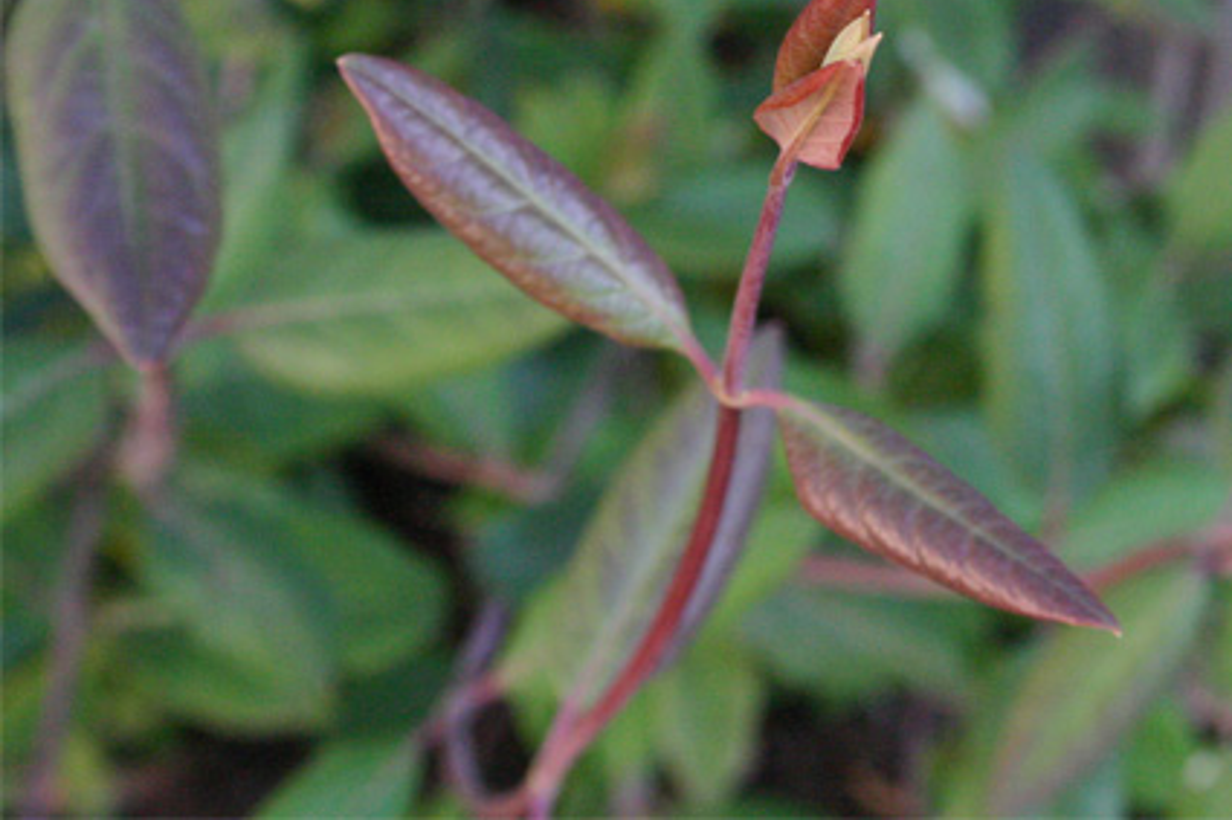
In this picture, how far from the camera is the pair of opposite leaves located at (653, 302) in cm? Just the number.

20.0

